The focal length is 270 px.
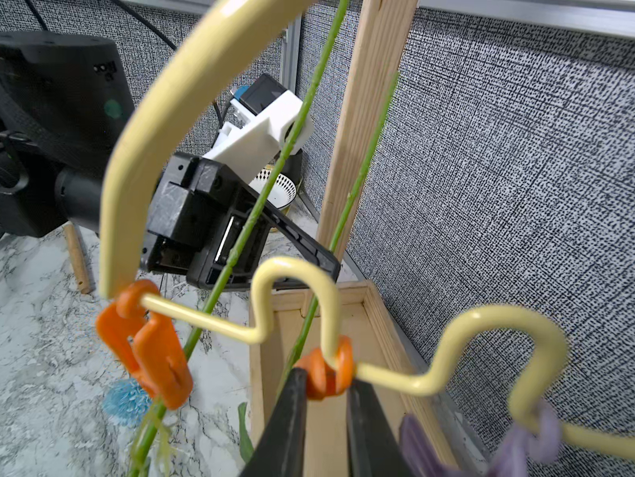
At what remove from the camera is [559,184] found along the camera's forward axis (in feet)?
0.911

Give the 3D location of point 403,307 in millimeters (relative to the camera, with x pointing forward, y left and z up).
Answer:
(531, -172, -128)

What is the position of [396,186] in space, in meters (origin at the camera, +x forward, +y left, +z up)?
(0.504, -0.152, 0.093)

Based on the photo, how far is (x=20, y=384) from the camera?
1.209 feet

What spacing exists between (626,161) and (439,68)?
0.248 metres

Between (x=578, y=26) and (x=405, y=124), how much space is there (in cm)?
25.2

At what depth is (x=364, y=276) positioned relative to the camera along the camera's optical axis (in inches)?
24.49

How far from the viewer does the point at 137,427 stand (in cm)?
35.2

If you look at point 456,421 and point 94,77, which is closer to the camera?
point 94,77

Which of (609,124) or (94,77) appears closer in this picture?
(94,77)

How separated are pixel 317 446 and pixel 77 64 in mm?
426

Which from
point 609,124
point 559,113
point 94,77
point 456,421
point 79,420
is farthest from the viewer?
point 456,421

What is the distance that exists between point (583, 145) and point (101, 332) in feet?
1.305

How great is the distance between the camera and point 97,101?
0.157 m

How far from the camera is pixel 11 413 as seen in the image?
13.58 inches

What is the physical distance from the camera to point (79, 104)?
0.150 meters

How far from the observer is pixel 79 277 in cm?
48.3

